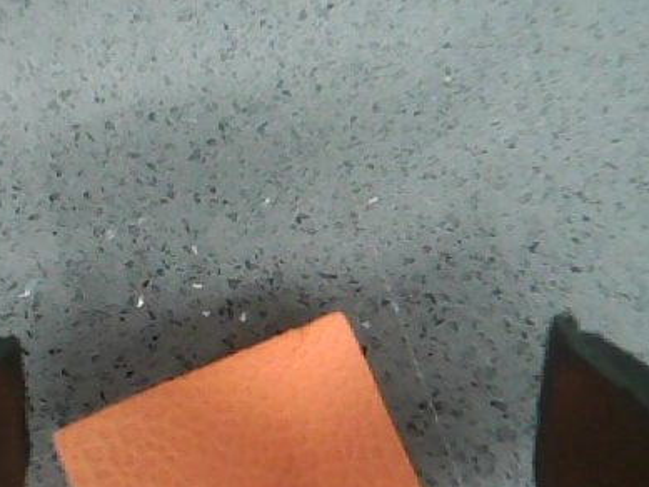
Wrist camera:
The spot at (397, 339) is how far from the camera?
9.1 in
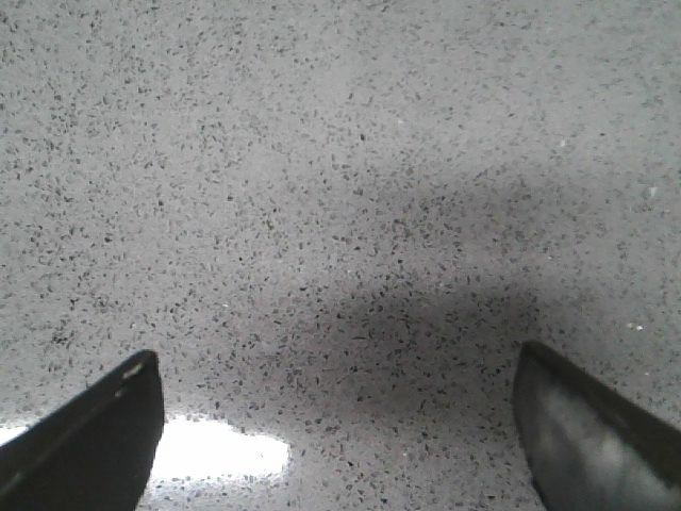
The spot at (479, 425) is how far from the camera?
8.9 in
